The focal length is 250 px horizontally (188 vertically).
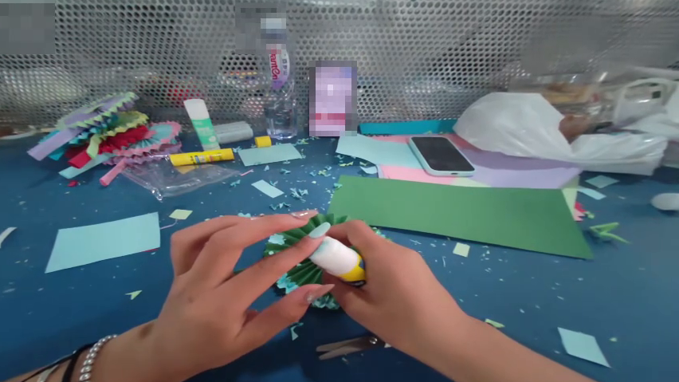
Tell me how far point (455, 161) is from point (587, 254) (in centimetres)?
23.1

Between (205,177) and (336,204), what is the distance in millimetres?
211

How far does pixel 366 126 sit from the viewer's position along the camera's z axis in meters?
0.573

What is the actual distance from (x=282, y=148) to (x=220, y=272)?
40.0 cm

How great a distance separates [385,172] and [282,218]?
0.319 m

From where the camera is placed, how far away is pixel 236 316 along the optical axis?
0.114 metres

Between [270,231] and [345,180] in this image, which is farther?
[345,180]

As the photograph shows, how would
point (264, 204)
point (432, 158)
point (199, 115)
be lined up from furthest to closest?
point (432, 158), point (199, 115), point (264, 204)

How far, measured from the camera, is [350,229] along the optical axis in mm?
172

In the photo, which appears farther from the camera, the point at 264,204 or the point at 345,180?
the point at 345,180

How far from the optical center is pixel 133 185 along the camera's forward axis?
0.343 meters

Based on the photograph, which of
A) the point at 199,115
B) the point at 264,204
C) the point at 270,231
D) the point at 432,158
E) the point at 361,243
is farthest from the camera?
the point at 432,158

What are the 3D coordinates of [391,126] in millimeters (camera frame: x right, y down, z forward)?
(108, -183, 582)

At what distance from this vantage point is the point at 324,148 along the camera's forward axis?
1.617ft

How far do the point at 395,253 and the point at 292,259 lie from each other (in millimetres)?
66

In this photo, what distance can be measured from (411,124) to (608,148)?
306 millimetres

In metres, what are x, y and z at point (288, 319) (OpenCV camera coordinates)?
(-0.027, 0.090, 0.123)

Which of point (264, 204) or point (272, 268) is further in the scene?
point (264, 204)

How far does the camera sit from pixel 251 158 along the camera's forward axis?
0.438m

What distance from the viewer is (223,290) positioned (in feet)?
0.369

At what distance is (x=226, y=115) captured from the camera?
1.792 feet

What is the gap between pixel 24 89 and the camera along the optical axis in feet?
1.814

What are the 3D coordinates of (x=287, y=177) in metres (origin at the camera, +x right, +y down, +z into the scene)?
(-0.085, -0.028, 0.395)
